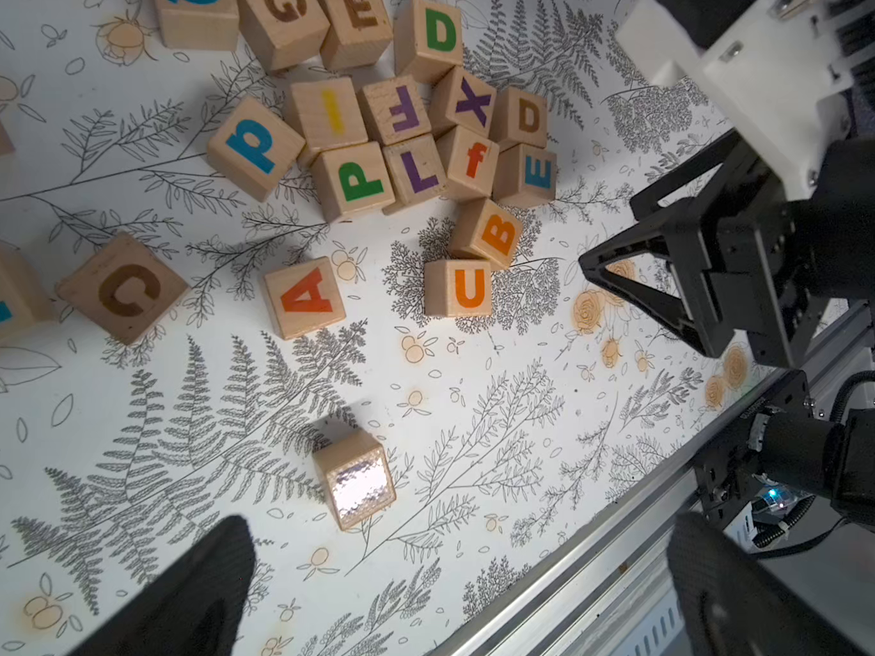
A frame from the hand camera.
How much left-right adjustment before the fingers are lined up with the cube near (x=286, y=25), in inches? 3.0 inches left
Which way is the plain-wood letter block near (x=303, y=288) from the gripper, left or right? left
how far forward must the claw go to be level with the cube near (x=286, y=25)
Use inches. 6.3 inches
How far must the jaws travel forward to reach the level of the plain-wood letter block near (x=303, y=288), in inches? 4.4 inches
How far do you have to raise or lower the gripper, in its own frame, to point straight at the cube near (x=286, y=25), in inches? 3.9 inches up
